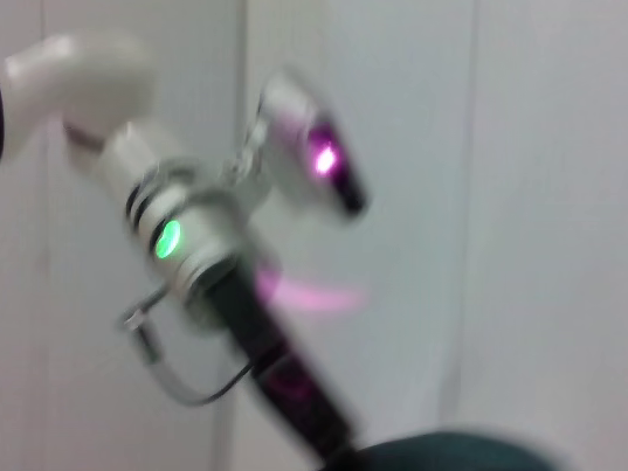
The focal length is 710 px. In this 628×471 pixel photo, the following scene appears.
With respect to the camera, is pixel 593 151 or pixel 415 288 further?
pixel 415 288

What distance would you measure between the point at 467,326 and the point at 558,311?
116 millimetres

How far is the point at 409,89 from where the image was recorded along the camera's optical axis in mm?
749

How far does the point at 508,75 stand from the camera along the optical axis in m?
0.61

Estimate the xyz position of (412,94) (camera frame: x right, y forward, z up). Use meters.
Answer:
(0.103, 0.747, 0.148)

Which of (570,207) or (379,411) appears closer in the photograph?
(570,207)

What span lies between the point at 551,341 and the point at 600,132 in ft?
0.55

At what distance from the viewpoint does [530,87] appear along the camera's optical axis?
0.59 m

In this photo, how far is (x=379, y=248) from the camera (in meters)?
0.80

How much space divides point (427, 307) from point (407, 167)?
15.1 cm

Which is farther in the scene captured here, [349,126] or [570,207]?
[349,126]

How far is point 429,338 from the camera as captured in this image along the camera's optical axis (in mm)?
711

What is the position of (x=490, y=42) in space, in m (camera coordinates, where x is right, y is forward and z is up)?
(0.157, 0.636, 0.171)

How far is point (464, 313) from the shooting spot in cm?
66.2

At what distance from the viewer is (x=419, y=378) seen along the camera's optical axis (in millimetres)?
726

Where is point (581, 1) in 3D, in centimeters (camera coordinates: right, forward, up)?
(20.2, 54.3, 17.6)

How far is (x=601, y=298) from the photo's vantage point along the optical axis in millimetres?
520

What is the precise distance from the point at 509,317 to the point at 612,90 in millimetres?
203

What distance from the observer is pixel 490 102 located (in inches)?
25.02

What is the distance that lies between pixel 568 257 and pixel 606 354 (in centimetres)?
7.9

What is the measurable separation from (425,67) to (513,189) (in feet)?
0.61
